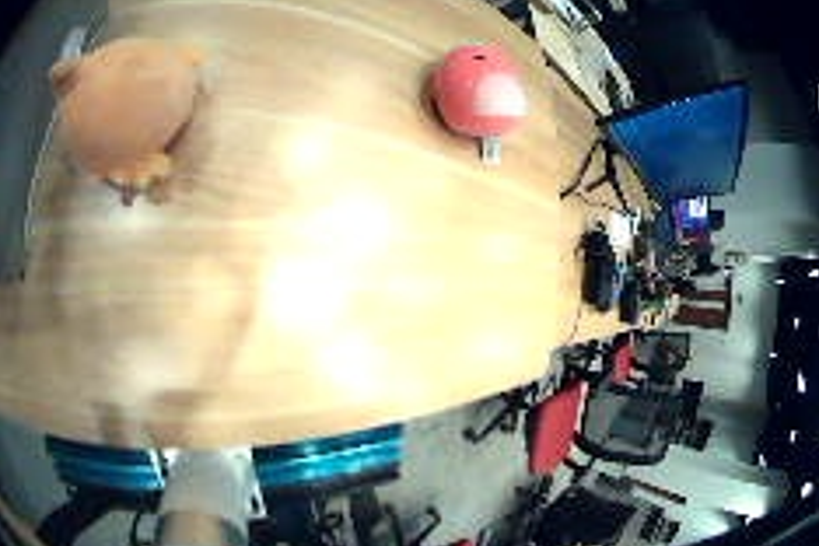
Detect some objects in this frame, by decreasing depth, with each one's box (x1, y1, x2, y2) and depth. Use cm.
red office chair: [609, 332, 637, 385]; 165.8 cm
red office chair: [528, 382, 588, 476]; 101.5 cm
computer monitor: [252, 424, 402, 497]; 32.0 cm
red ball: [434, 46, 528, 136]; 23.9 cm

